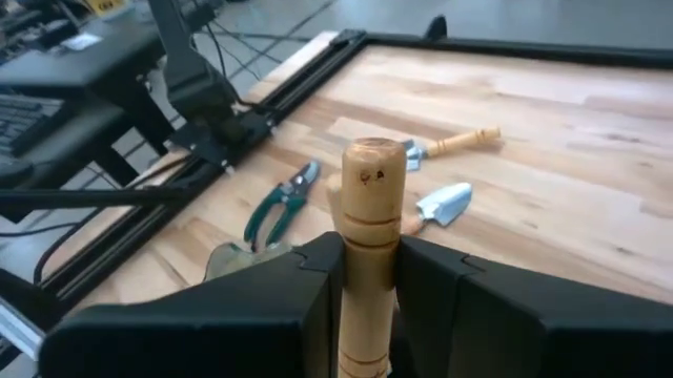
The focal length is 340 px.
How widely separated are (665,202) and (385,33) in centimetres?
56.2

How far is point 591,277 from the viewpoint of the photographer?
0.30 metres

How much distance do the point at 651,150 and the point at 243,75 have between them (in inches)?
119.29

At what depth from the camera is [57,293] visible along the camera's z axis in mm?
473

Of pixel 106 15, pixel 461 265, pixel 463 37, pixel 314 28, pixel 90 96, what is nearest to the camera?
pixel 461 265

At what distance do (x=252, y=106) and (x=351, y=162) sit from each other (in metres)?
0.59

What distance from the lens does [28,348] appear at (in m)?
0.38

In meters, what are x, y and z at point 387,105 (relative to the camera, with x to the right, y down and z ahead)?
(0.085, -0.143, 0.571)

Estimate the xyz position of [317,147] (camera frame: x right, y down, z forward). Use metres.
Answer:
(-0.032, -0.069, 0.550)

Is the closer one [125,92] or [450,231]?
[450,231]

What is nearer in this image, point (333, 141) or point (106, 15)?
point (333, 141)

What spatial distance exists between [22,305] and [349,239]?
0.52 m

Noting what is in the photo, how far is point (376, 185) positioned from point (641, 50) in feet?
1.90

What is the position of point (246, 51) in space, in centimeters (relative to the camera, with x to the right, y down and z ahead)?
(-89.6, -137.3, 335.4)

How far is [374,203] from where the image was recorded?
0.09 m

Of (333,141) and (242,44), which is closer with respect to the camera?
(333,141)

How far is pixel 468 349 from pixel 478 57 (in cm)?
62.7

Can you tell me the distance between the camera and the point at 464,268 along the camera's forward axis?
6.9cm

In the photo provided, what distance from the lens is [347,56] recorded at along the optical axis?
0.71m

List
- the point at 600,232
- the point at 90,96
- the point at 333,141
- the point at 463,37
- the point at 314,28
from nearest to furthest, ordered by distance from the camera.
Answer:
the point at 600,232 < the point at 333,141 < the point at 463,37 < the point at 90,96 < the point at 314,28

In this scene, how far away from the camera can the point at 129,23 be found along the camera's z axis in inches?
36.19

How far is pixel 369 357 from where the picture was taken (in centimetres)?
10.8

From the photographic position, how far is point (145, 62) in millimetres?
774
